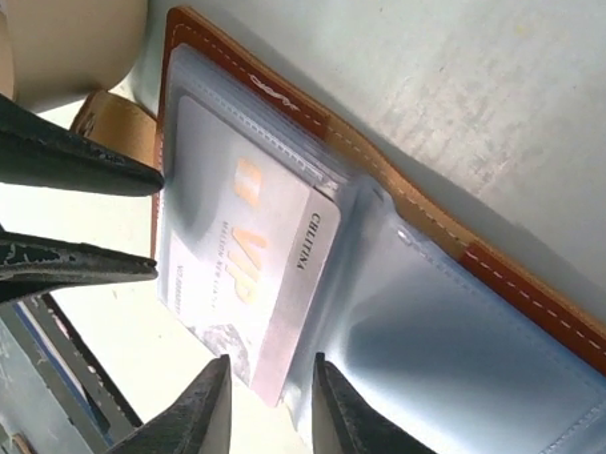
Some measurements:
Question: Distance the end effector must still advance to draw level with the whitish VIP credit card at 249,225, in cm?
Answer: 2.8 centimetres

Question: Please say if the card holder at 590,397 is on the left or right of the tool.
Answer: right

